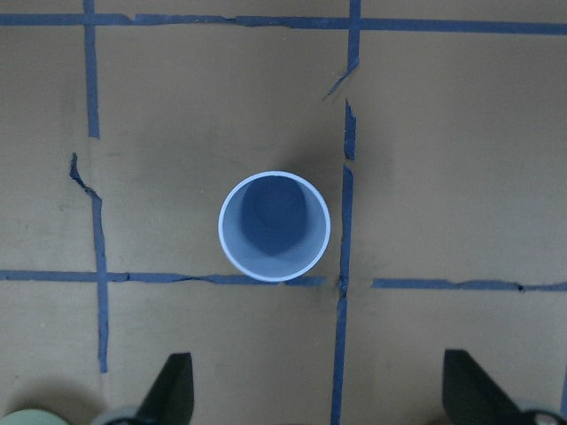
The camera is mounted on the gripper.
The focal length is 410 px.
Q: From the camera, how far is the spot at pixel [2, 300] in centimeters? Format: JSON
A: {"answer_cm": 40.2}
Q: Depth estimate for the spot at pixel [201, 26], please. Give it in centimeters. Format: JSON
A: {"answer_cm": 36.0}
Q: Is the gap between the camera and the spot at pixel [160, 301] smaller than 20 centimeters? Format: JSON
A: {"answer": false}
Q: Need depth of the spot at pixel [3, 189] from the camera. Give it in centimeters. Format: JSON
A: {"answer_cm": 38.4}
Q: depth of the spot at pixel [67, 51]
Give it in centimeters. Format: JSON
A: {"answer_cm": 36.3}
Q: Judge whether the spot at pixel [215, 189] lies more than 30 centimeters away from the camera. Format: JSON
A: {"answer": true}
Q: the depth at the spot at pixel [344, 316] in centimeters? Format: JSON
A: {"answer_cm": 40.3}
